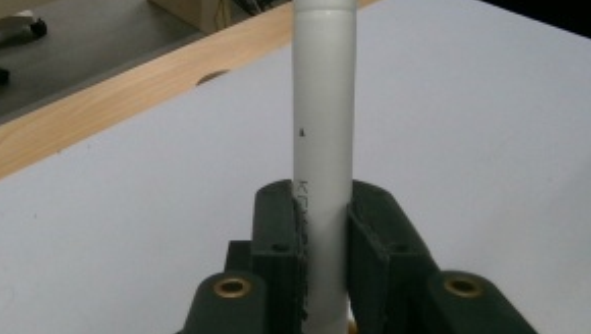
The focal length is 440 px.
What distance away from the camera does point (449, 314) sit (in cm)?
6.4

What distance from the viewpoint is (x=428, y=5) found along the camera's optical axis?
1.474 feet

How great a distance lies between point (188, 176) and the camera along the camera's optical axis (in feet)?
0.915

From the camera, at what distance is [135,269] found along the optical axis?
0.748 ft

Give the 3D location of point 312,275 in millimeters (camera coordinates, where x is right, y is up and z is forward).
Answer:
(4, -23, 94)

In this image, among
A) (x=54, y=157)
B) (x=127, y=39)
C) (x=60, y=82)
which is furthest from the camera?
(x=127, y=39)

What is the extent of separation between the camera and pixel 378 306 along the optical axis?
76 millimetres

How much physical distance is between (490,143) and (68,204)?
0.272 metres

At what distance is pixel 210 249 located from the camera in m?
0.238

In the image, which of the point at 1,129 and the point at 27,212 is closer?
the point at 27,212

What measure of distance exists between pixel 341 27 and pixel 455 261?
181 mm

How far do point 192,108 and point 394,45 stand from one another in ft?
0.603

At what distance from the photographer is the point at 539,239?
24.2cm

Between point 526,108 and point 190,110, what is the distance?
0.243 m

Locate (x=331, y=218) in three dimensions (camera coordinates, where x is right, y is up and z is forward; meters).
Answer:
(0.007, -0.011, 0.091)

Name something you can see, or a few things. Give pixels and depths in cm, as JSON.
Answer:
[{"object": "pen", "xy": [323, 133], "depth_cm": 8.8}]

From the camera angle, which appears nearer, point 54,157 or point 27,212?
point 27,212

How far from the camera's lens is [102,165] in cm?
28.7
